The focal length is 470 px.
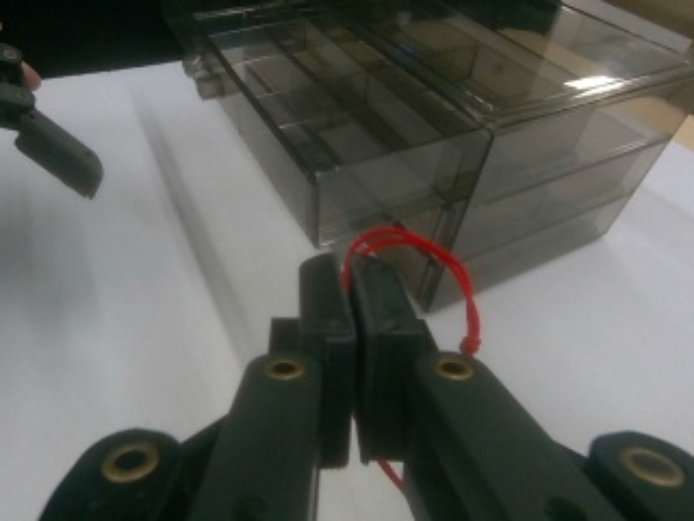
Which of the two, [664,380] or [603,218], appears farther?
[603,218]

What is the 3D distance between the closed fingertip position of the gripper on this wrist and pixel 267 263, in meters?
0.149

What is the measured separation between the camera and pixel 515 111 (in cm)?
17.6

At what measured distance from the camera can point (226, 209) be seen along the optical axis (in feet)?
0.925

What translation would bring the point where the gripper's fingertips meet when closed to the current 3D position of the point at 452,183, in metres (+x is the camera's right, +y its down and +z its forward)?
(0.042, -0.036, 0.074)

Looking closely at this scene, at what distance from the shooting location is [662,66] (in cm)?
22.8

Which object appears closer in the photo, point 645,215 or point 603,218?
point 603,218

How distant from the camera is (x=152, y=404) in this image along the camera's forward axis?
19.5 cm

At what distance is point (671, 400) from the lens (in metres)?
0.225

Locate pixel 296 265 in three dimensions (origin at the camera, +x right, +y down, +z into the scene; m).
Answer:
(-0.028, 0.003, 0.257)

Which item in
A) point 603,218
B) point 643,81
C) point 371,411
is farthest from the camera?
point 603,218

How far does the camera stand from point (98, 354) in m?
0.208

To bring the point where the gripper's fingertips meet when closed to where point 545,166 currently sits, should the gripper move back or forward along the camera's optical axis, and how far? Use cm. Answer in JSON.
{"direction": "forward", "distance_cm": 8.7}

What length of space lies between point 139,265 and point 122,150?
0.112m

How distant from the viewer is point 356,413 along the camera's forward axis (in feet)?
0.262

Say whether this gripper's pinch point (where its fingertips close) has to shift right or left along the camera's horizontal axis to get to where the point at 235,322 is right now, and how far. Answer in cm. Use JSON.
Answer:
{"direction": "left", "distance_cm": 5.3}

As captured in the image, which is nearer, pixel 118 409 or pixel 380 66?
pixel 118 409

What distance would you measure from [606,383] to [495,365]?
0.163 ft

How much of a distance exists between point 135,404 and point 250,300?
0.073m

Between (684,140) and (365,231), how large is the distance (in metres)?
0.374

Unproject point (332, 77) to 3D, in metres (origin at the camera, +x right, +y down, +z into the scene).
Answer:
(-0.008, -0.098, 0.252)

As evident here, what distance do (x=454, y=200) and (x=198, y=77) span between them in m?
0.136

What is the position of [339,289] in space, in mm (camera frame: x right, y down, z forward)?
(-2, 5, 89)

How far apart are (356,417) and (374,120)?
0.580 ft

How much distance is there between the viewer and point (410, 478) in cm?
7.5

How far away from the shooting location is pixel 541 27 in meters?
0.262

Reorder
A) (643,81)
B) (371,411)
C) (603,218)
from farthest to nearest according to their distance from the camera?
(603,218)
(643,81)
(371,411)
